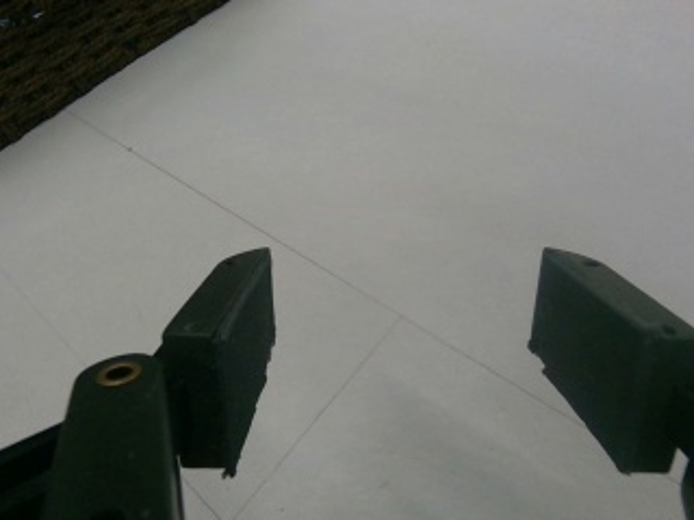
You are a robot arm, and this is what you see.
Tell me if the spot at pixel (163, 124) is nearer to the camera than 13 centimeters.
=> no
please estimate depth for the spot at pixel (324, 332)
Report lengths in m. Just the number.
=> 0.185
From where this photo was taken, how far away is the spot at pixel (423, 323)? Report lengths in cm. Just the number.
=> 17.8
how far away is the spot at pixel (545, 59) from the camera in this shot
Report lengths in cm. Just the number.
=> 25.7
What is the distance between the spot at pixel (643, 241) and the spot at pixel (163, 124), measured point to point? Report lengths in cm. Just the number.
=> 26.4
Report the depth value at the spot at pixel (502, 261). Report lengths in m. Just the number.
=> 0.187
